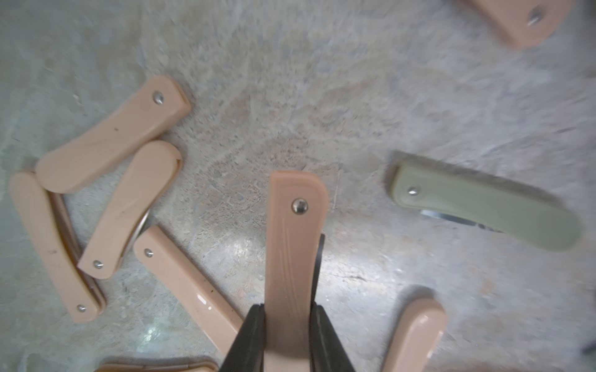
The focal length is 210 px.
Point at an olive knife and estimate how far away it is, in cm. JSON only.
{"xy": [484, 209], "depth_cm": 10.6}
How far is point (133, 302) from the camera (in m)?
0.144
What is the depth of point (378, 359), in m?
0.140
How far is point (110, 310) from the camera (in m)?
0.147
